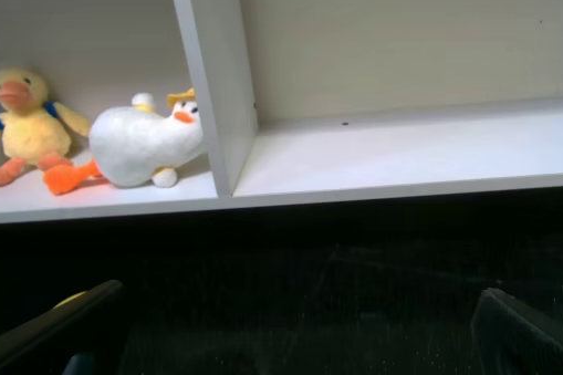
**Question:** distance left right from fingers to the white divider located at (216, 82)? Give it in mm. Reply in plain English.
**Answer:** The lateral offset of the white divider located at (216, 82) from the gripper fingertips is 75 millimeters to the left.

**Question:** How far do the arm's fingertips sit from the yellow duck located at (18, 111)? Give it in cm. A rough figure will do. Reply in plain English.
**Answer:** Straight-line range from the fingertips to the yellow duck located at (18, 111): 44 centimeters.

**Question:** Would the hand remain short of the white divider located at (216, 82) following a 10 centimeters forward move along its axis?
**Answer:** yes

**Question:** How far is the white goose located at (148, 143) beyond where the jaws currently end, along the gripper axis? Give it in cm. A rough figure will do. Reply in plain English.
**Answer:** Measured along the approach axis, the fingertips are short of the white goose located at (148, 143) by 22 centimeters.

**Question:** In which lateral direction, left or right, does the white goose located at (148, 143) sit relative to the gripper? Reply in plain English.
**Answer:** In the photo, the white goose located at (148, 143) is found to the left of the gripper.

